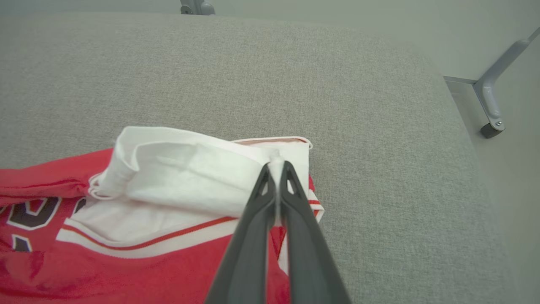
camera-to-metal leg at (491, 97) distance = 662 mm.
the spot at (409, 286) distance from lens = 151 mm.
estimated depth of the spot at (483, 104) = 676 mm.
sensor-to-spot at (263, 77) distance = 253 mm.
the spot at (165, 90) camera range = 237 mm.
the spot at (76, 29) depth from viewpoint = 316 mm.
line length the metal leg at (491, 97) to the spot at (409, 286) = 869 mm.
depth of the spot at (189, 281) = 134 mm.
